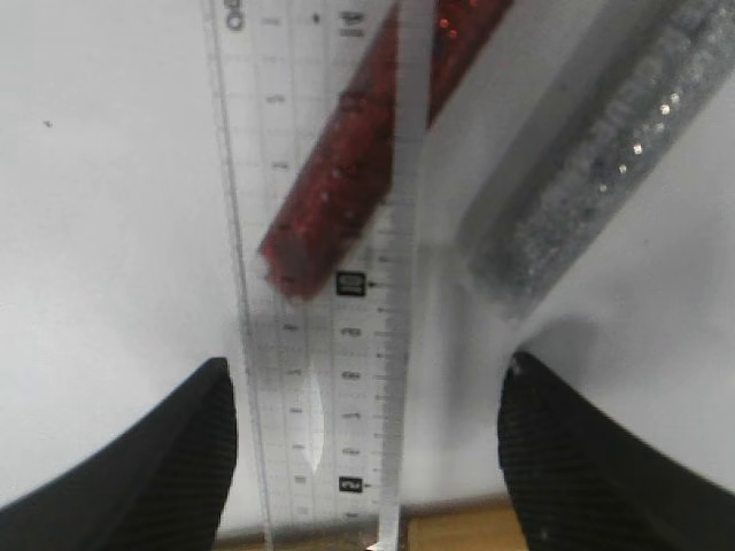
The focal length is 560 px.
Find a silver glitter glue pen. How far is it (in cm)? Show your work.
Position in the image: (649, 92)
Opposite edges: (572, 116), (643, 178)
Span in the image = √((643 - 572)² + (178 - 116)²) = 94 px
True span ≈ 1.4 cm
Distance from the camera = focal length · true span / span in the image = 560 · 1.4 / 94 = 8.3 cm
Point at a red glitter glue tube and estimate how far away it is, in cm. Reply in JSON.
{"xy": [342, 183], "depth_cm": 8.6}
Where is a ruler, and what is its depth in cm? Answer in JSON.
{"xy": [325, 356], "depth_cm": 10.3}
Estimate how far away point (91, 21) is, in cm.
9.1
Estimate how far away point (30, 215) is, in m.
0.11
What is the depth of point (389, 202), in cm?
8.7
